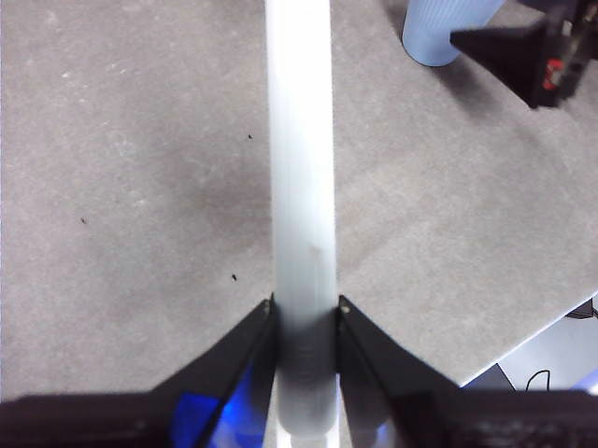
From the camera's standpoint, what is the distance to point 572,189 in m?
0.367

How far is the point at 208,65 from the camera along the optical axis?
382 mm

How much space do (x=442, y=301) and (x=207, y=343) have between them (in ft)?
0.594

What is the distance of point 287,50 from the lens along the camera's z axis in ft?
0.370

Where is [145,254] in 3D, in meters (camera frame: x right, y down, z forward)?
(-0.124, 0.023, 0.327)

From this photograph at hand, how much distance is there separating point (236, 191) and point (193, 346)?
0.125 m

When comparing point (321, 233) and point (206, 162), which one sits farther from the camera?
point (206, 162)

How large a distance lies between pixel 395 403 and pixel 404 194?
0.295 metres

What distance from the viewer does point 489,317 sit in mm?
329

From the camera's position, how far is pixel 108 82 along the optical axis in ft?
1.219

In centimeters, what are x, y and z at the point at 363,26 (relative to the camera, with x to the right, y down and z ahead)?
(5.4, -18.9, 40.6)

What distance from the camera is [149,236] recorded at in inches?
13.06

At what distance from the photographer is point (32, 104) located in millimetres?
360

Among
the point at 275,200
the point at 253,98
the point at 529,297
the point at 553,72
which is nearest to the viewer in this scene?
the point at 275,200

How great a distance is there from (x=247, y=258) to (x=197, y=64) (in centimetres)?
18.4

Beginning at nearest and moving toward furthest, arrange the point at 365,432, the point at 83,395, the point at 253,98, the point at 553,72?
the point at 83,395 < the point at 365,432 < the point at 553,72 < the point at 253,98

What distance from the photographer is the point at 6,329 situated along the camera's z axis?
30.4cm

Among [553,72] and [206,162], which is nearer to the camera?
[553,72]

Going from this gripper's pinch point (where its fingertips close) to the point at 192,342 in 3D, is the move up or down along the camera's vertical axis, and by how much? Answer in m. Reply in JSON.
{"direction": "down", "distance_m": 0.059}

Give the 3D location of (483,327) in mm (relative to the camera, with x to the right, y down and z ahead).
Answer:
(136, 79, 327)

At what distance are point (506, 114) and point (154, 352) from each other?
0.357 metres

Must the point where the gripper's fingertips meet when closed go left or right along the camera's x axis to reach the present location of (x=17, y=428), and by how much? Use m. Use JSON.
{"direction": "left", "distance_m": 0.036}

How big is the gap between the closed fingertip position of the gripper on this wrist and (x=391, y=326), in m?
0.207

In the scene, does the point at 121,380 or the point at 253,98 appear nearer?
the point at 121,380

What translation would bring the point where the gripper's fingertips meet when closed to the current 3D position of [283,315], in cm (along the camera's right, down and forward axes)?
(-0.6, -0.2, -1.6)

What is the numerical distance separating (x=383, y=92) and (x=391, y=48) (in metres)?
0.050

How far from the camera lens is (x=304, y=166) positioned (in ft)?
0.371
